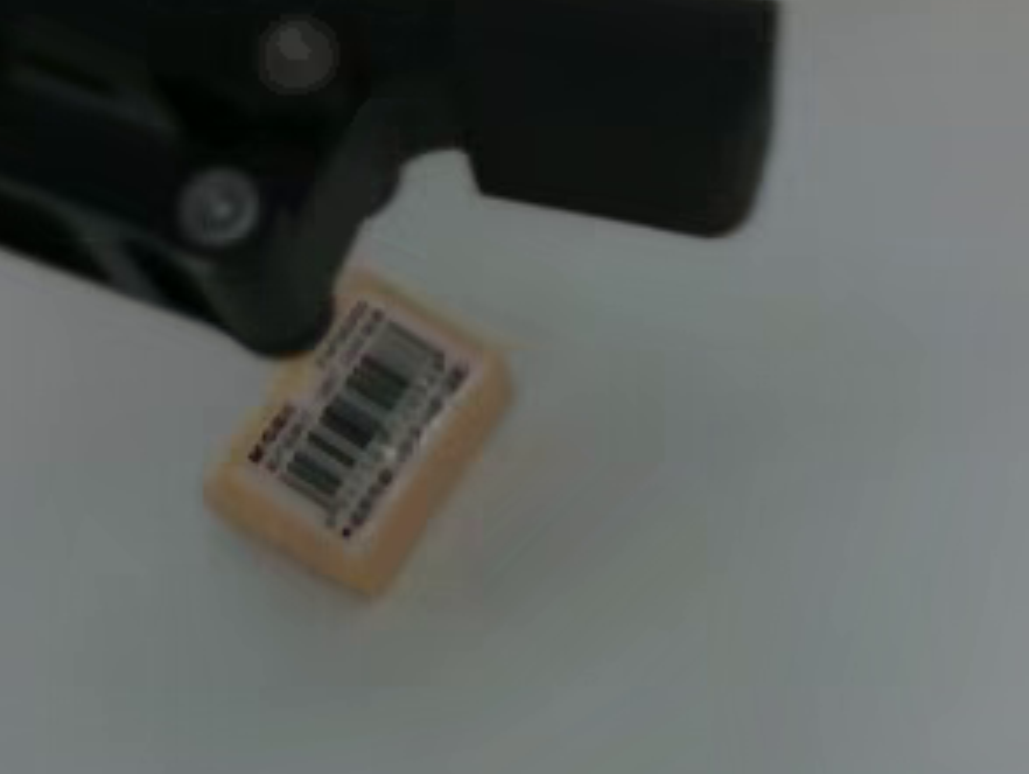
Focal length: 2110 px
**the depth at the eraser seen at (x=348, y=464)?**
23.6 centimeters

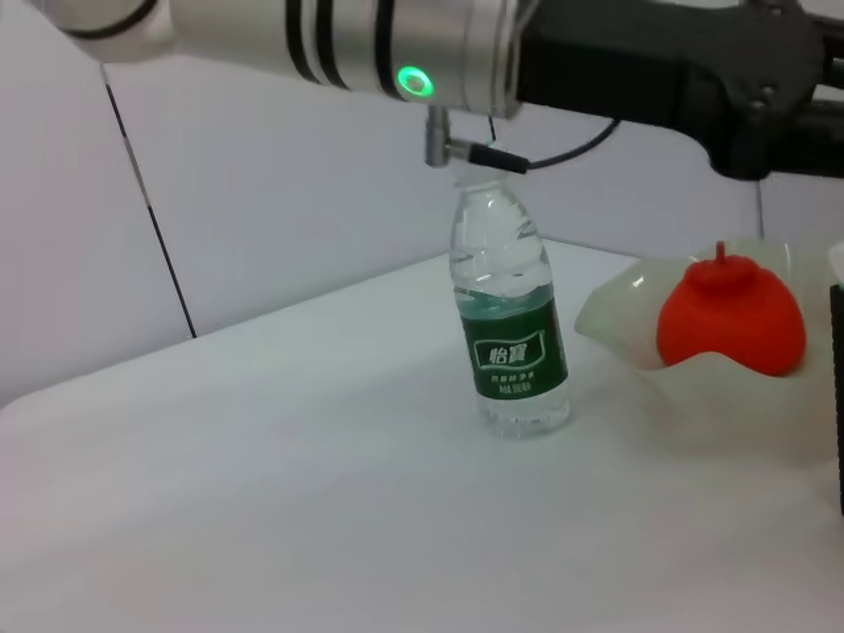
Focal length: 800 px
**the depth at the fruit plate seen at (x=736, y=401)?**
43.1 centimeters

